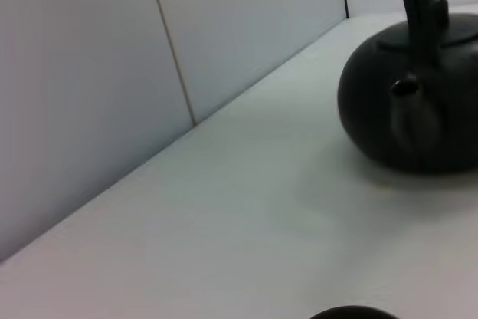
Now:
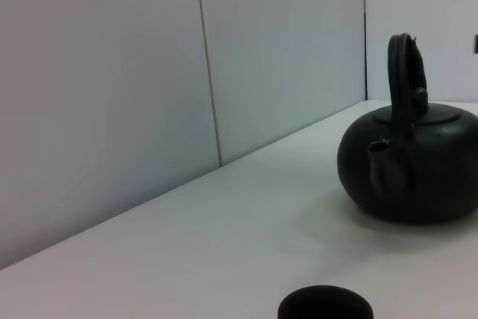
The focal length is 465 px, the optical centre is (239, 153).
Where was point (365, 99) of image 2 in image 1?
[346, 17]
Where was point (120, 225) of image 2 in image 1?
[82, 222]
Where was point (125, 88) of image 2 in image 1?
[54, 50]
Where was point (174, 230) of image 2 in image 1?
[149, 221]
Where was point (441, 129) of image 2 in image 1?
[474, 49]
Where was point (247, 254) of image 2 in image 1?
[245, 244]
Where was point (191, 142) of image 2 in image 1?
[154, 103]
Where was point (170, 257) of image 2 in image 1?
[148, 262]
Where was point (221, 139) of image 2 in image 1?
[190, 92]
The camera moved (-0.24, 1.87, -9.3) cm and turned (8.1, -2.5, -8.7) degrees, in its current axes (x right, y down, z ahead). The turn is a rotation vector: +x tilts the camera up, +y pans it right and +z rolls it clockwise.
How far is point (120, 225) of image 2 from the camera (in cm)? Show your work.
In image 1: (82, 222)
Lens distortion: small
Without the rotation = (82, 222) rotated by (-8.1, 2.5, 8.7) degrees = (87, 266)
Shift in y = 266 − 225 = 41 px
Pixels from centre = 266 − 153 = 113 px
Depth = (focal length × move down − pixels from centre × move ahead) / shift = (465 × 1.87 − 113 × (-9.3)) / 41 = (869.55 − (-1050.9)) / 41 = 1920.45 / 41 = 46.8 cm
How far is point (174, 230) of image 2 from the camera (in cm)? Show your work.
In image 1: (149, 221)
Lens distortion: small
Without the rotation = (149, 221) rotated by (-8.1, 2.5, 8.7) degrees = (153, 276)
Shift in y = 276 − 230 = 46 px
Pixels from centre = 276 − 153 = 123 px
Depth = (focal length × move down − pixels from centre × move ahead) / shift = (465 × 1.87 − 123 × (-9.3)) / 46 = (869.55 − (-1143.9)) / 46 = 2013.45 / 46 = 43.8 cm
